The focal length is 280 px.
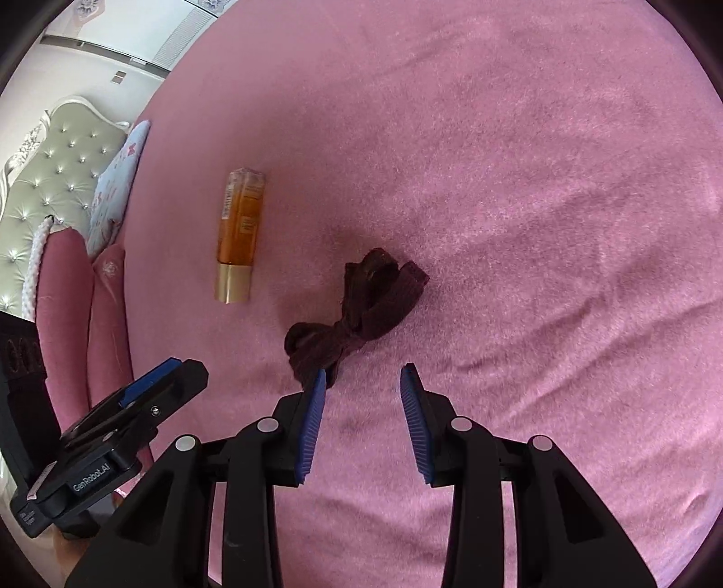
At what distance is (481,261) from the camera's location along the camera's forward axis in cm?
12.9

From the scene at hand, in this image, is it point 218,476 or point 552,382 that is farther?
point 552,382

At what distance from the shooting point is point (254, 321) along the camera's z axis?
22.6cm

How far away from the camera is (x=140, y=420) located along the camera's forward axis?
0.089 metres

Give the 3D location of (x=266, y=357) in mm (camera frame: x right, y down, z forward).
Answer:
(-77, 44, 216)

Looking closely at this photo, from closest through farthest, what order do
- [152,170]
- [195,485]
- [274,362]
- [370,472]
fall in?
[195,485]
[370,472]
[274,362]
[152,170]

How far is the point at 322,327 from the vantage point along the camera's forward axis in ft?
0.547

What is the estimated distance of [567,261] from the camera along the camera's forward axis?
0.105m

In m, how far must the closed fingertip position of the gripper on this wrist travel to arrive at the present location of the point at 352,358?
0.039

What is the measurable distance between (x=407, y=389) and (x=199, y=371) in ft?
0.357

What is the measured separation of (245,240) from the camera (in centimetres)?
22.3

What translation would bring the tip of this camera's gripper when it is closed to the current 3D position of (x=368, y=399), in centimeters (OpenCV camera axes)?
(0.4, 2.1, 3.1)

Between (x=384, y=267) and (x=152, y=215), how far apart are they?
1.717 ft

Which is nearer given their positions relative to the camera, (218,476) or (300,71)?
(218,476)

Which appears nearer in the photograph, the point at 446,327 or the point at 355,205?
the point at 446,327

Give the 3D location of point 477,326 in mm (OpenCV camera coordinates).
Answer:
(58, 11, 129)

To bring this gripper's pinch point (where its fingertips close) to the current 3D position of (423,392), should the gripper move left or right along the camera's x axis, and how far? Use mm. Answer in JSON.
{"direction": "right", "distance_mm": 22}

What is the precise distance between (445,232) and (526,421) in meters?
0.107

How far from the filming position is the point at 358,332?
0.144 meters

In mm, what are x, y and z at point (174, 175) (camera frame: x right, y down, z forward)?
(-320, -221, 363)

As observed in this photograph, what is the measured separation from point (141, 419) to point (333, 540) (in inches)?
7.31

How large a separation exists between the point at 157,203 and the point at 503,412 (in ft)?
1.932

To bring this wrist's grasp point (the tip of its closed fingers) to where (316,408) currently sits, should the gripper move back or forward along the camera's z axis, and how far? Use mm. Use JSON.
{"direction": "back", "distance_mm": 30}

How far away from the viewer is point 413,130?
150 mm

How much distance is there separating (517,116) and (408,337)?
14.7 centimetres

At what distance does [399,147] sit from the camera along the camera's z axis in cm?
15.4

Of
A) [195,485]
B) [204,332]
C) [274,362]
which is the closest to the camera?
[195,485]
